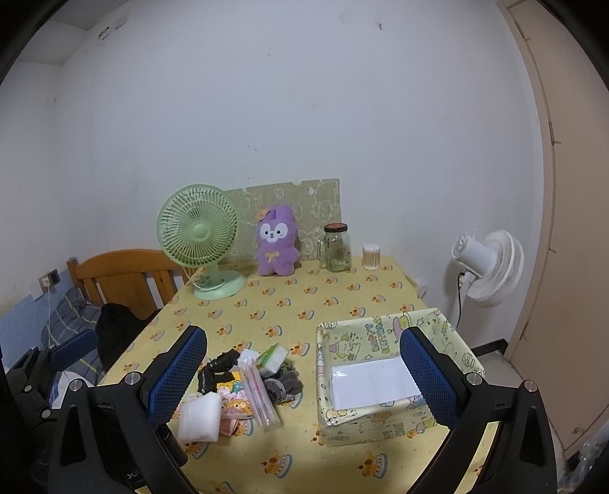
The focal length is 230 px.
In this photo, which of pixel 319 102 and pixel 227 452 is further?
pixel 319 102

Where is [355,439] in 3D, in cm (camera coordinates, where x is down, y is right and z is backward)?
(20.8, 6.1, -21.1)

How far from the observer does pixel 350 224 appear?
0.79 meters

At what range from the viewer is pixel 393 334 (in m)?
0.33

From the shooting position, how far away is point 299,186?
0.74 m

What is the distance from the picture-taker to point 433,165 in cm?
68.9

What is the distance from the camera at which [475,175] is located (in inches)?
26.90

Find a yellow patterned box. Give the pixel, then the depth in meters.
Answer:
[385, 380], 0.309 meters

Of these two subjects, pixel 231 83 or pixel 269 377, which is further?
pixel 231 83

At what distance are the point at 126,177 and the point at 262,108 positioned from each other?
618 mm

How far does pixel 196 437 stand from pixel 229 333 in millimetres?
279

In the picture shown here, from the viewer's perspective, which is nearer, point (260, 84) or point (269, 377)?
point (269, 377)

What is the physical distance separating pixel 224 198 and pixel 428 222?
0.69 metres

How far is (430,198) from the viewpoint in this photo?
73.5cm

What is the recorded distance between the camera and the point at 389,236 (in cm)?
79.3

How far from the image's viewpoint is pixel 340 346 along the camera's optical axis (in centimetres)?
33.5

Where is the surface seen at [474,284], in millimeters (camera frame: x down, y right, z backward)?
(80, 607, -665)

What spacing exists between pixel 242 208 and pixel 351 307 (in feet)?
1.64
